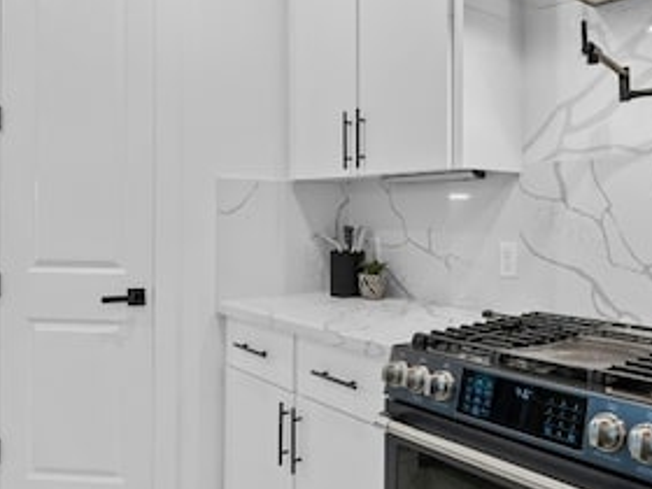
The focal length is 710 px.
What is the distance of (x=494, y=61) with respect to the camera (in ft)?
6.95

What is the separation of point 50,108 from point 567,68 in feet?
6.10

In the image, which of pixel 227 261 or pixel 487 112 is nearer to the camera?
pixel 487 112

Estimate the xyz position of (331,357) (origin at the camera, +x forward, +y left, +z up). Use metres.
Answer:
(2.03, -0.02, -0.32)

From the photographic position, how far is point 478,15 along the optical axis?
2063mm

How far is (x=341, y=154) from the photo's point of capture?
2499mm

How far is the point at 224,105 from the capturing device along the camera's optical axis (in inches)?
107

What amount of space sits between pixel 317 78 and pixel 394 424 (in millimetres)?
1429

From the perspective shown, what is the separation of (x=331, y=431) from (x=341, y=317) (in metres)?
0.35

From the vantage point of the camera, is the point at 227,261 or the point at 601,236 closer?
the point at 601,236

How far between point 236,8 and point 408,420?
5.84ft

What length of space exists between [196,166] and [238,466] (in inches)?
42.9

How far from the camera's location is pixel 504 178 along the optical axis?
7.45 feet

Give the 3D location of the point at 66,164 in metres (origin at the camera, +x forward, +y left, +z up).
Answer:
(2.70, 0.96, 0.30)

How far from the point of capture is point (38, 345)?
275 centimetres

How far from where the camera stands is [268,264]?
2792mm

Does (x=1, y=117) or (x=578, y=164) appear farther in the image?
(x=1, y=117)

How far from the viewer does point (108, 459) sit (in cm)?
273

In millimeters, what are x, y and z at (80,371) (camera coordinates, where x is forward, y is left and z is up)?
(2735, 907, -468)

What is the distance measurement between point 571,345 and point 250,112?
1.61 meters

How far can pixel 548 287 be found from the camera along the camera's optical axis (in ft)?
7.05
